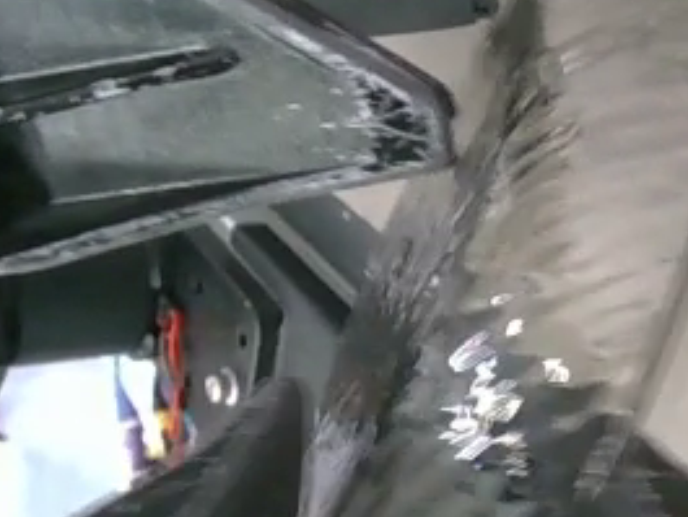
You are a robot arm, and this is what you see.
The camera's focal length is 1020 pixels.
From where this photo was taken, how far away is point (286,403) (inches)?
5.2 inches
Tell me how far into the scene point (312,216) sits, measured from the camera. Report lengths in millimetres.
336 millimetres
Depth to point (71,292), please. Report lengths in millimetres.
389 millimetres
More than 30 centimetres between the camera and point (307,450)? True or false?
false
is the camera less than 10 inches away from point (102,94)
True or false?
true
